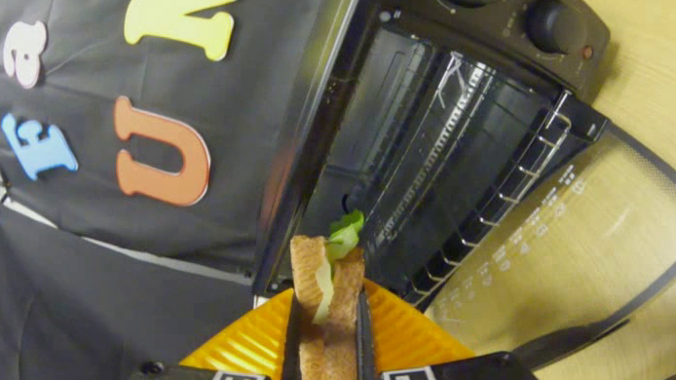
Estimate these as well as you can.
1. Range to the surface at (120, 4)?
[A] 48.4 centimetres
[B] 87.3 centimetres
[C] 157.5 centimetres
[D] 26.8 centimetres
[A] 48.4 centimetres
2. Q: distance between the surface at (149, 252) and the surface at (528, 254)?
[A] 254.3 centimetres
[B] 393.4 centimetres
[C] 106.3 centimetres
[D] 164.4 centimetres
[C] 106.3 centimetres
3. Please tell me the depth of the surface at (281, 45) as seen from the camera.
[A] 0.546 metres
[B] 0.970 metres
[A] 0.546 metres
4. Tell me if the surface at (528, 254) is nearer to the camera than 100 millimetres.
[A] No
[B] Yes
[A] No
